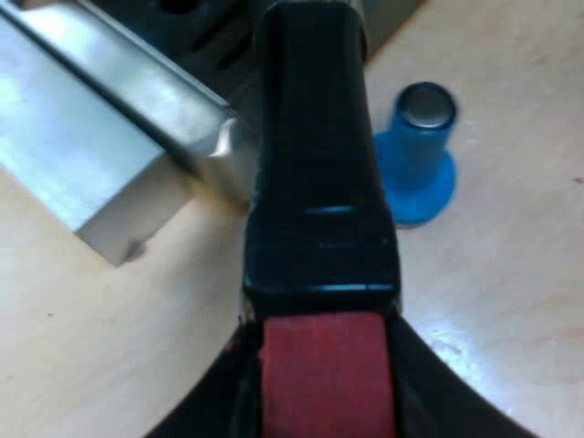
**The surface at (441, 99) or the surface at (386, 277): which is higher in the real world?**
The surface at (386, 277).

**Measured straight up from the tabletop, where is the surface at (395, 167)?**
34 millimeters.

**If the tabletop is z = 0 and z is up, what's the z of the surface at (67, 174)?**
50 millimeters.

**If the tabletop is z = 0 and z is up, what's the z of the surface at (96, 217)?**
47 millimeters.

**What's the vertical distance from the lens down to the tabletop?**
256 millimeters.

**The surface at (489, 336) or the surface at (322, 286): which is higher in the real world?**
The surface at (322, 286).

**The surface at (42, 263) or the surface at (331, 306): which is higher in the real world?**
The surface at (331, 306).

